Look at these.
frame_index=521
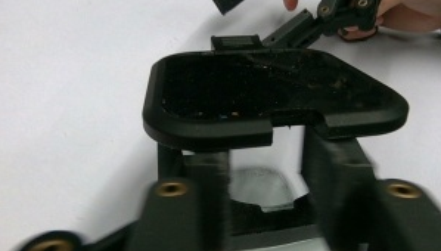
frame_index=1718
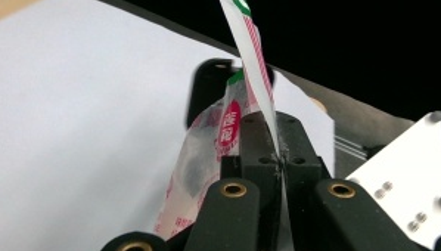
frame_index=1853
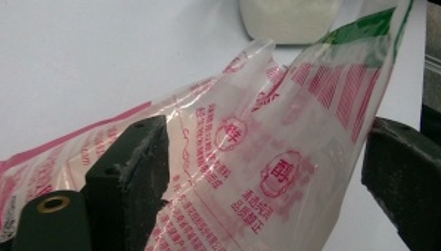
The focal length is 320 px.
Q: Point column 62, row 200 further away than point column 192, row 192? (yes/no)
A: no
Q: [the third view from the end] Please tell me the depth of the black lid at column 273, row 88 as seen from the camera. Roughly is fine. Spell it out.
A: four inches
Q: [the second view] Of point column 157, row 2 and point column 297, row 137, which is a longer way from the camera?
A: point column 157, row 2
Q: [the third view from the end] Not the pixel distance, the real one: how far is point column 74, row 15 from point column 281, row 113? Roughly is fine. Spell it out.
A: twelve inches
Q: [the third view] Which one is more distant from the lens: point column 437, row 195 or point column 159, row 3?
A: point column 159, row 3
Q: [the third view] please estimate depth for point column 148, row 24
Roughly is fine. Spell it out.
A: eleven inches
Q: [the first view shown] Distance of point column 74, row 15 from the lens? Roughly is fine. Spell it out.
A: twelve inches
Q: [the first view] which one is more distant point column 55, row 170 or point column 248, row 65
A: point column 55, row 170
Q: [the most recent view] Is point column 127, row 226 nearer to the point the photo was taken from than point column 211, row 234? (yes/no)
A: yes
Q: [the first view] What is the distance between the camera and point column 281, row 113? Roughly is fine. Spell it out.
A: three inches
